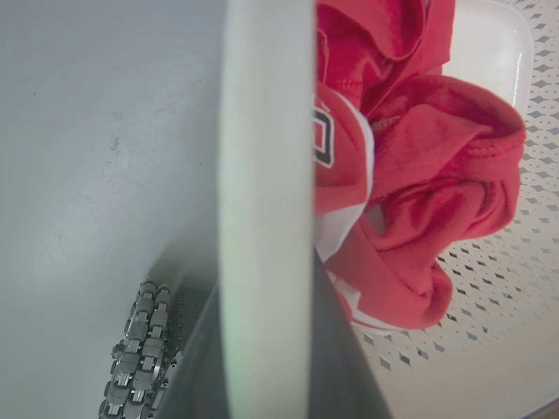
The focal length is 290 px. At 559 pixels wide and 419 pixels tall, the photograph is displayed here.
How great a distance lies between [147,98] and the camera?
38.6 cm

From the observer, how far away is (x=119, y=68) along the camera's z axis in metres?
0.368

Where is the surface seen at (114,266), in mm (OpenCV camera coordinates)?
(-256, 88, 444)

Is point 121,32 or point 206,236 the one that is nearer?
point 121,32

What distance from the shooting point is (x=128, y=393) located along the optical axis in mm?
306

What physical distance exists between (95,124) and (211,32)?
20.1 centimetres

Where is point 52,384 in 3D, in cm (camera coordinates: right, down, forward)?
(-38.4, 29.7, 47.3)

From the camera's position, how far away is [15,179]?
1.223 feet

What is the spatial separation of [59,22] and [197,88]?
0.186m

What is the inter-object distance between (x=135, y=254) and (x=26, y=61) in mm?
294

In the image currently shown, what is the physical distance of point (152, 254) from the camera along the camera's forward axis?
17.95 inches

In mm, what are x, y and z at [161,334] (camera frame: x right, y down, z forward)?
(-142, 150, 345)

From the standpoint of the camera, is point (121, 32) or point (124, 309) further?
point (124, 309)

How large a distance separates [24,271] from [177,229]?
225 mm

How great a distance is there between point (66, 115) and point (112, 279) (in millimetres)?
249

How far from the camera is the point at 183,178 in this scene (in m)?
0.435

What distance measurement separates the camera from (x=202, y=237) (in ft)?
1.560

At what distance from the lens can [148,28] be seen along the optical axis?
36.9 cm

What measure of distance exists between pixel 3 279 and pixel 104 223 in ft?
0.550

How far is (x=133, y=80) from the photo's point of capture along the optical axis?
0.376m
